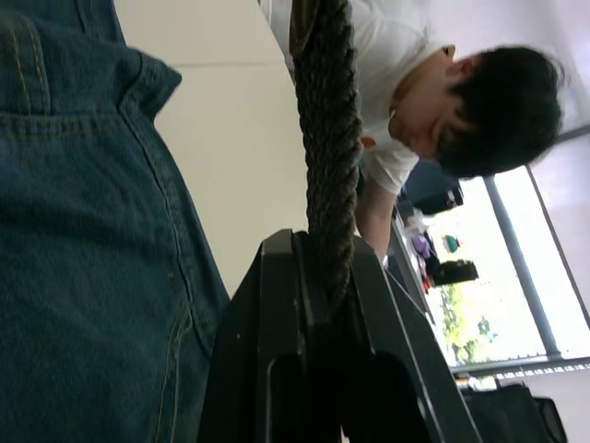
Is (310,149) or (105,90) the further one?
(105,90)

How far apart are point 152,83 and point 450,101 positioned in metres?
0.482

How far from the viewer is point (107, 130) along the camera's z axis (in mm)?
205

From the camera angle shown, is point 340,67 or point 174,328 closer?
point 340,67

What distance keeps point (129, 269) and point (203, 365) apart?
70 millimetres

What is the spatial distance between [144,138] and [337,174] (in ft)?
0.644

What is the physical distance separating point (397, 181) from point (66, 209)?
74.8 centimetres

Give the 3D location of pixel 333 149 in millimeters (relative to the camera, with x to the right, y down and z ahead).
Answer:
(7, -13, 65)

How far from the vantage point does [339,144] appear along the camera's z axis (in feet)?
0.213

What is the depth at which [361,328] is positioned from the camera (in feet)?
0.189

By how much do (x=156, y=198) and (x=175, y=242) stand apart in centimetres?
2.9

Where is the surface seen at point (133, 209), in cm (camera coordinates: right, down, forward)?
(-8.7, -0.5, 20.0)

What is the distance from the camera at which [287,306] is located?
60 millimetres

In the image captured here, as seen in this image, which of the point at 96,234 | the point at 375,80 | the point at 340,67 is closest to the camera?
the point at 340,67

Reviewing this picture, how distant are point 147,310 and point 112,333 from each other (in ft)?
0.077

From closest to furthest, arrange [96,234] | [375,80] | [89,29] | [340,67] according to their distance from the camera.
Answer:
[340,67]
[96,234]
[89,29]
[375,80]

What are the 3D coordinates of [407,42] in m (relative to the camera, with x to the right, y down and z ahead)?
(0.219, -0.333, 0.678)

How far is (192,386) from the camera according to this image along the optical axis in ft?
0.650

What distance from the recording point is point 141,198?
208mm

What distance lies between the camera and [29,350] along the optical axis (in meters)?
0.141

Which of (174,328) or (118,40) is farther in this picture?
(118,40)

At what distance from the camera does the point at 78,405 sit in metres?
0.149

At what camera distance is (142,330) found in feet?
0.613
